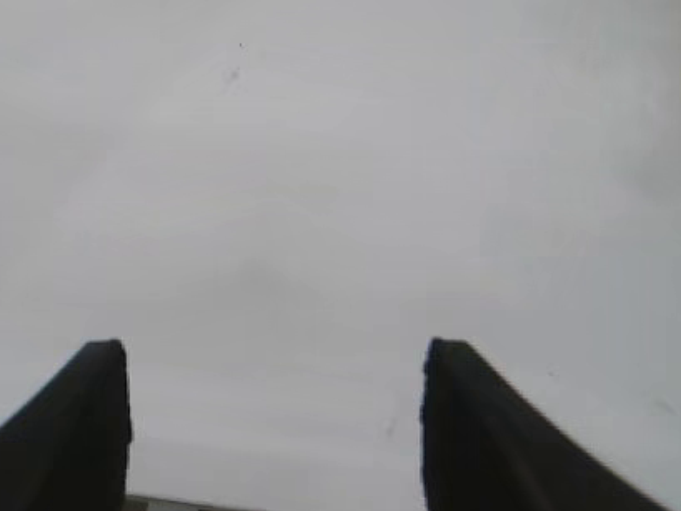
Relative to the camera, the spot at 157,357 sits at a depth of 341 mm.
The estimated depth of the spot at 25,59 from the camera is 404 mm.
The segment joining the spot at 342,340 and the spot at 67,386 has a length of 250 mm.
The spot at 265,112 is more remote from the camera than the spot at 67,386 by 295 mm.
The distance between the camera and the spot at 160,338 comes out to 344 mm.
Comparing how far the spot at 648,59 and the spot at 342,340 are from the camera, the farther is the spot at 648,59.
